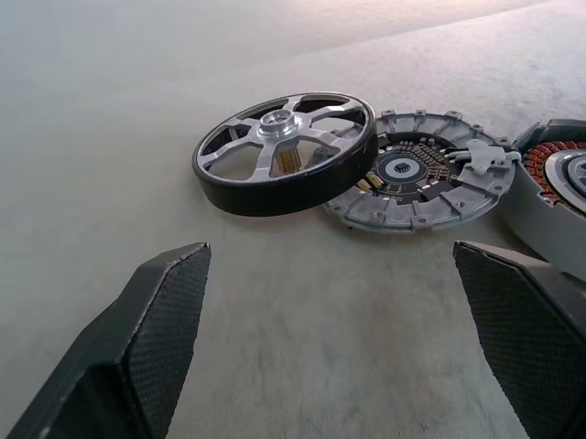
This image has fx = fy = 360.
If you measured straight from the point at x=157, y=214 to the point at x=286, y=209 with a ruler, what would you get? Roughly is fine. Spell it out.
Three inches
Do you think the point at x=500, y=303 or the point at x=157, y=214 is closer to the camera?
The point at x=500, y=303
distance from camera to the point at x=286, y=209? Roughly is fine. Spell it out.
Six inches
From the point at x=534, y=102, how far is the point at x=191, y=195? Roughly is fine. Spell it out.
Ten inches
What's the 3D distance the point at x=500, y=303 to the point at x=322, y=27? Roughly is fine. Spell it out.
Fifteen inches
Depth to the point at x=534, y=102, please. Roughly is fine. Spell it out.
Ten inches
